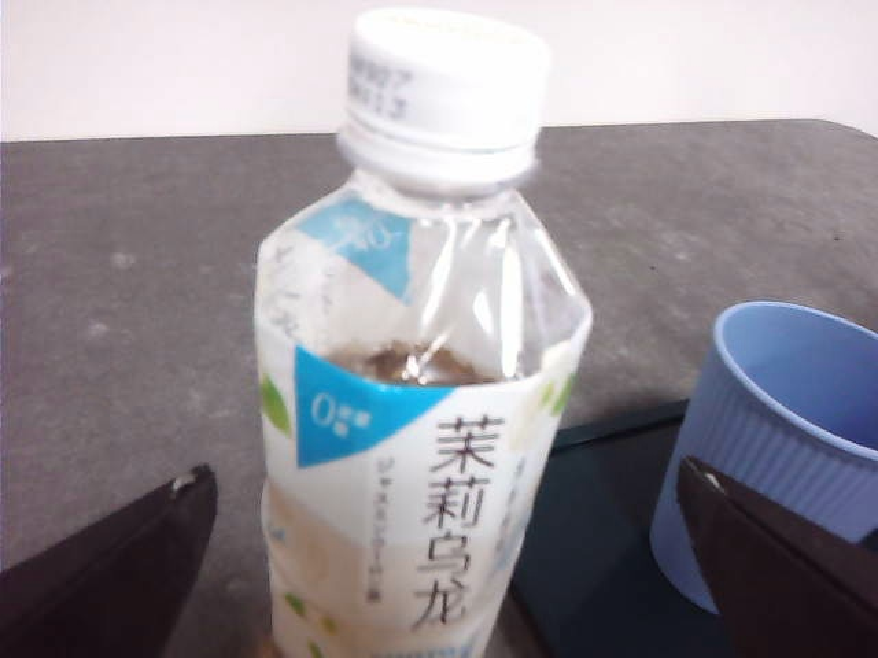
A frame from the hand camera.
Q1. So how far away from us is the bottle located at x=425, y=314 in this picture? [metres]
A1. 0.098

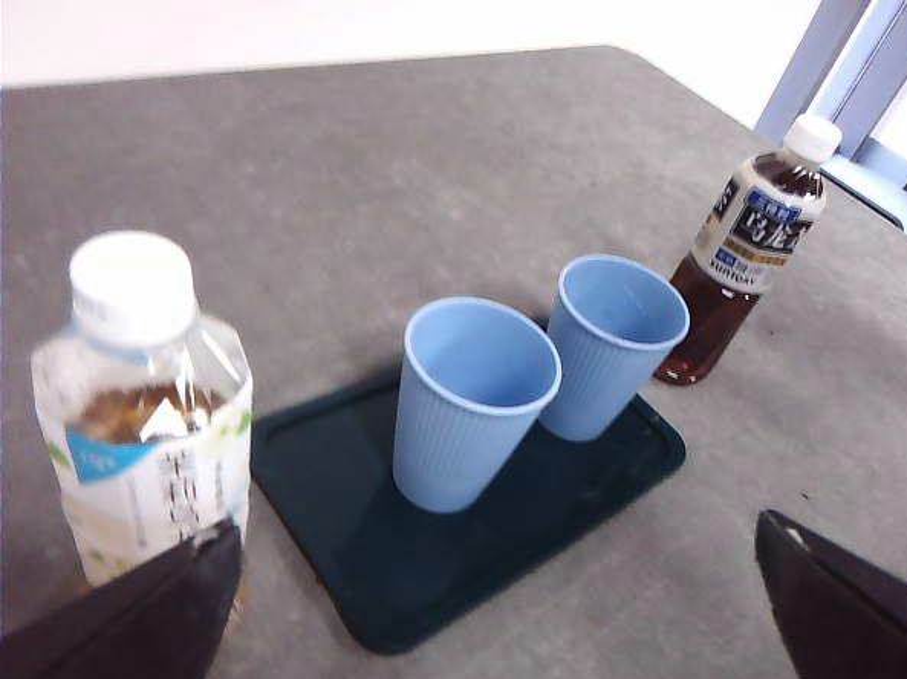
Q2. So how far away from us is the white cap located at x=133, y=302 in this picture? [metres]
A2. 0.186

